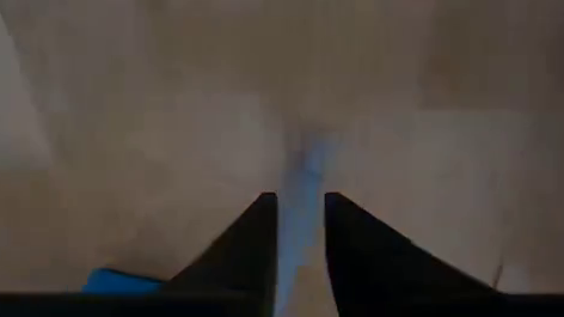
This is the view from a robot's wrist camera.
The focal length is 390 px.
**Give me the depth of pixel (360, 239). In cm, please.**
7.7 cm

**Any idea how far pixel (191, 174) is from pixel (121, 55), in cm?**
4.6 cm

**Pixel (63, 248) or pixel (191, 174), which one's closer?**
pixel (191, 174)

